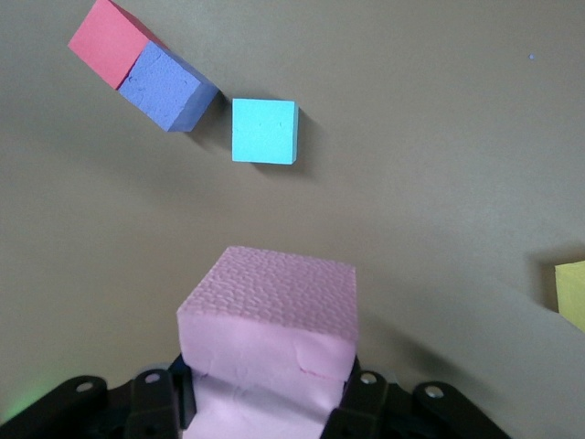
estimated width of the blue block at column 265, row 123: 0.061 meters
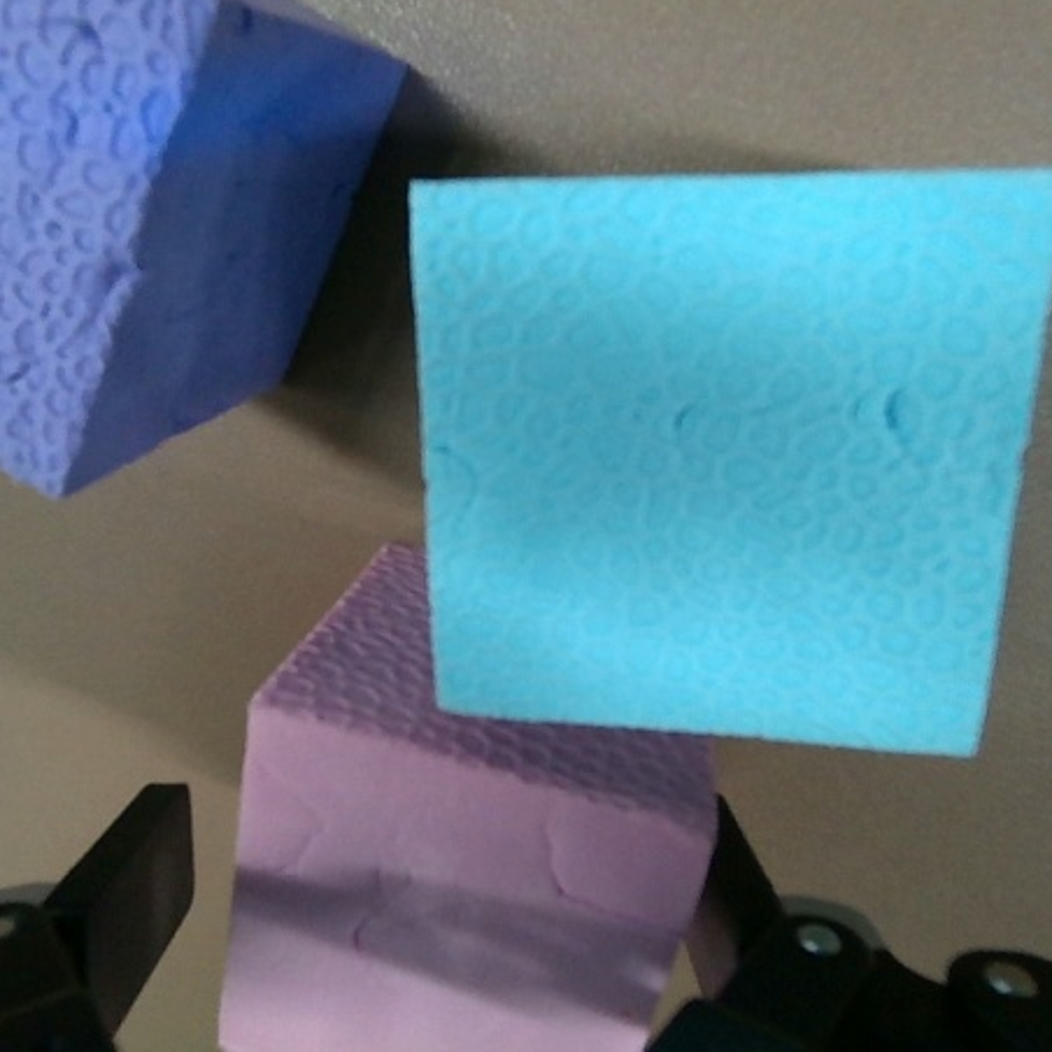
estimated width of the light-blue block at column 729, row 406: 0.058 meters
